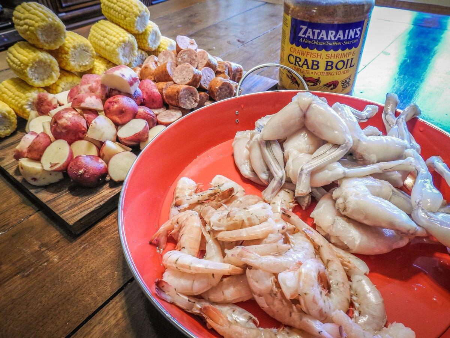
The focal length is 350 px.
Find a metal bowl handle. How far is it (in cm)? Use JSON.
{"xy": [270, 65], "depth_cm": 42.1}
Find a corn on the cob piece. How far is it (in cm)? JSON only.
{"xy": [32, 64], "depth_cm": 43.6}
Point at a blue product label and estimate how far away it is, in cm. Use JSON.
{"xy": [325, 35], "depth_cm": 38.9}
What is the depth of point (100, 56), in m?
0.52
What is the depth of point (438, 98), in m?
0.49
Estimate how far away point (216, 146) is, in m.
0.41
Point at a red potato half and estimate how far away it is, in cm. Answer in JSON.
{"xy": [38, 173], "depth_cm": 38.1}
